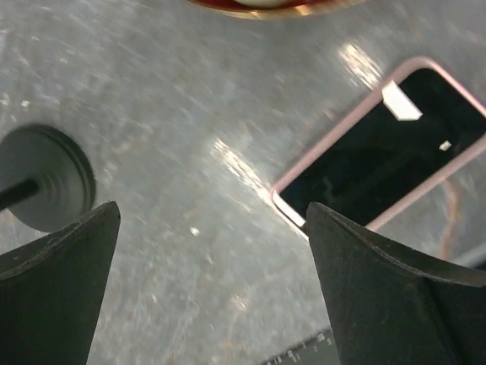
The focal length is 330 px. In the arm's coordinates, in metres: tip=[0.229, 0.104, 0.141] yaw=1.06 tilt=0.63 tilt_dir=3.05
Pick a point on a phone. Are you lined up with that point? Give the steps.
Phone: pixel (419, 126)
Spot straight below the gripper: (259, 143)
Error right in the picture ≈ 0.111 m
Error up in the picture ≈ 0.021 m
Picture right, in the arm's axes = (cos(yaw), sin(yaw)) = (cos(1.06), sin(1.06)) = (0.489, 0.872)
Picture up, in the arm's axes = (-sin(yaw), cos(yaw)) = (-0.872, 0.489)
Move = error right · picture right + error up · picture up = 0.111 · (0.489, 0.872) + 0.021 · (-0.872, 0.489) = (0.036, 0.107) m
New position = tip + move = (0.229, 0.104) + (0.036, 0.107) = (0.265, 0.211) m
Distance to move = √(0.036² + 0.107²) = 0.113 m
Lined up (within 0.02 m)? 0.113 ≥ 0.02, so no
